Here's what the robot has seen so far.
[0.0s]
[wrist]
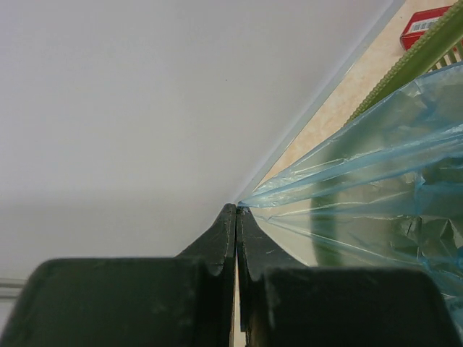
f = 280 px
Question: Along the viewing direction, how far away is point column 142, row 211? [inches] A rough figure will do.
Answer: 23in

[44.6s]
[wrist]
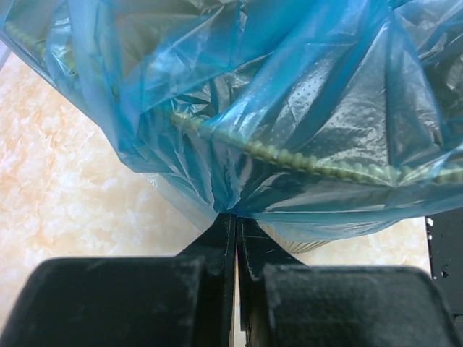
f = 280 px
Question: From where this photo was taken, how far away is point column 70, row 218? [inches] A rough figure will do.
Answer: 15in

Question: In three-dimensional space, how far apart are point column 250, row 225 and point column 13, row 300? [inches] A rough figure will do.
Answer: 16in

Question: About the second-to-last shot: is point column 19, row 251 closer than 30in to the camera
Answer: yes

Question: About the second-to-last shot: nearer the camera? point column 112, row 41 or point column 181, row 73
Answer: point column 112, row 41

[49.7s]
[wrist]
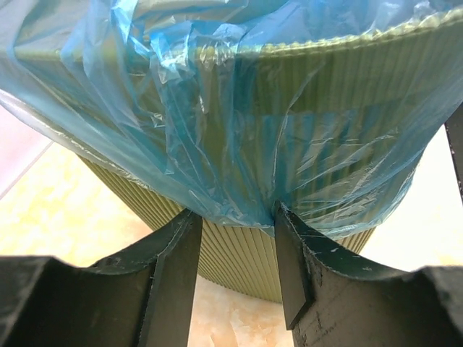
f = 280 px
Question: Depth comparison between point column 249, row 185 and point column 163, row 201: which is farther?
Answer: point column 163, row 201

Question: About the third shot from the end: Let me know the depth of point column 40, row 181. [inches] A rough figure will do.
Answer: 18in

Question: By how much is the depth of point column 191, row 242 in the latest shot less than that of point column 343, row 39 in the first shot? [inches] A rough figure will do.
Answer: 17in

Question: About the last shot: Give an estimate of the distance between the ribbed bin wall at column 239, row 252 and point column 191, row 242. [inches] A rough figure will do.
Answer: 4in

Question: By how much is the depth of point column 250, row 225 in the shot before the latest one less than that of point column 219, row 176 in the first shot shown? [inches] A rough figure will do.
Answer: 20in

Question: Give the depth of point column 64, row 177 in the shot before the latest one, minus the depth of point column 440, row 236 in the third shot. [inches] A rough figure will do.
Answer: 4in

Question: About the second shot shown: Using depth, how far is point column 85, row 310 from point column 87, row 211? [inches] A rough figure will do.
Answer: 16in

